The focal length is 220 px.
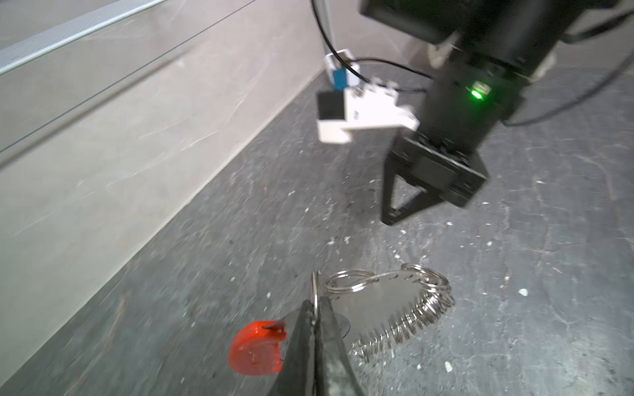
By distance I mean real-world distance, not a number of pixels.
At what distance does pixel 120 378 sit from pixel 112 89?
40.8 centimetres

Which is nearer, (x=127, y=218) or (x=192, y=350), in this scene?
(x=192, y=350)

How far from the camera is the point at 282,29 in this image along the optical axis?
0.605 meters

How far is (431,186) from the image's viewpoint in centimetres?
16.4

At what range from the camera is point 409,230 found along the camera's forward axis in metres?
0.317

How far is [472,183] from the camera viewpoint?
0.499 feet

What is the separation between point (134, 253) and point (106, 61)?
327 mm

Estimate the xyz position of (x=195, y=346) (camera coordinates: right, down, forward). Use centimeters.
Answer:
(-16.3, 19.8, 29.9)

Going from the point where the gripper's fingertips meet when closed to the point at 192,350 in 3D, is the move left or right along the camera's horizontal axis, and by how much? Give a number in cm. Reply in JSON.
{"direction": "left", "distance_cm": 16.5}

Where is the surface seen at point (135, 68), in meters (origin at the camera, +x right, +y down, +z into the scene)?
(-0.317, -0.197, 0.386)

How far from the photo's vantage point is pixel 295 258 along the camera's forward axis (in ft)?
1.108

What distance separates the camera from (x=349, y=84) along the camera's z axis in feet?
0.667

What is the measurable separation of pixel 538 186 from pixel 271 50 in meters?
0.619

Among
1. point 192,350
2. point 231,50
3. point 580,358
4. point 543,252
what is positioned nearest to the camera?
point 580,358

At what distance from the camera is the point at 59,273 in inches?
14.72

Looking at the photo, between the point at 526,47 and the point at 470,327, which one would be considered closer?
the point at 526,47

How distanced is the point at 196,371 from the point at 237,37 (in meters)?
0.594

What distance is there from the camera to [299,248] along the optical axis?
346 mm

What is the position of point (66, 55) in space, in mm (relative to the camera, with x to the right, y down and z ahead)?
(-364, -181, 322)

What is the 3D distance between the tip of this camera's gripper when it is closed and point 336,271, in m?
0.224

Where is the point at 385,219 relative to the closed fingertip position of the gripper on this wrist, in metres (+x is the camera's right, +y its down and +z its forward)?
(0.072, -0.021, 0.135)

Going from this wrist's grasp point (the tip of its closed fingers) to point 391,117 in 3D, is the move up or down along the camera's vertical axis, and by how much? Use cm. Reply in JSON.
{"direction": "up", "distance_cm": 10.6}

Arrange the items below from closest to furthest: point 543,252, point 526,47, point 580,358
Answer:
1. point 526,47
2. point 580,358
3. point 543,252

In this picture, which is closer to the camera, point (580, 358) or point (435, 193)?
point (435, 193)

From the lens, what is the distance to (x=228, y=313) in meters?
0.314

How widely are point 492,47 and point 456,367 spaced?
261 millimetres

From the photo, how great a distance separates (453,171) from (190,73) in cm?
51.1
